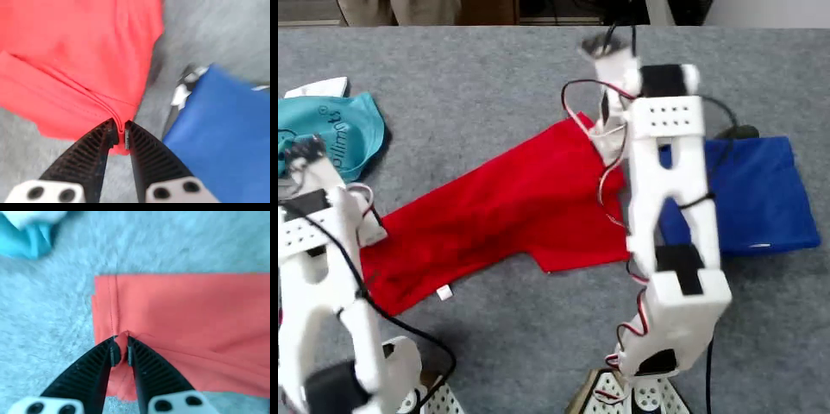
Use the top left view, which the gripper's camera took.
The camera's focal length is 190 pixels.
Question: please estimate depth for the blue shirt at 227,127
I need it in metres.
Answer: 0.212

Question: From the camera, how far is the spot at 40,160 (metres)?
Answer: 0.257

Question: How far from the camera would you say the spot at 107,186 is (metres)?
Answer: 0.272

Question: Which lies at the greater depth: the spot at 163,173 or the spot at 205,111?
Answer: spot at 205,111

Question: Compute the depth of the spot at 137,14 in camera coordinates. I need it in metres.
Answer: 0.196

